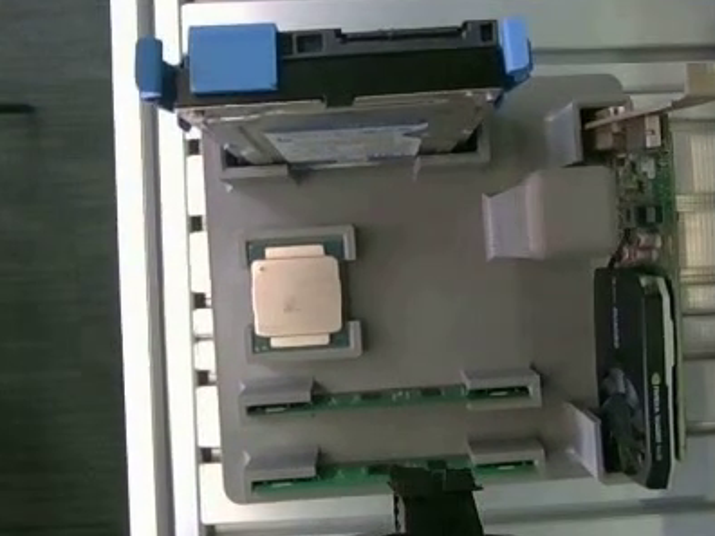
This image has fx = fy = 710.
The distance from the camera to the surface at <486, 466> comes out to 35 centimeters.
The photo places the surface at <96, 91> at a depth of 123 centimeters.
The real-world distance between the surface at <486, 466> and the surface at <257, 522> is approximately 12 centimeters.
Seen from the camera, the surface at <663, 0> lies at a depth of 36 centimeters.
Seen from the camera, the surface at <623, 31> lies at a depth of 36 centimeters.
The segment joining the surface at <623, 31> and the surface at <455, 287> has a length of 16 centimeters.
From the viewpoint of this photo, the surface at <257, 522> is 38 centimeters away.
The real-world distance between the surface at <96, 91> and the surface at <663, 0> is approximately 107 centimeters.
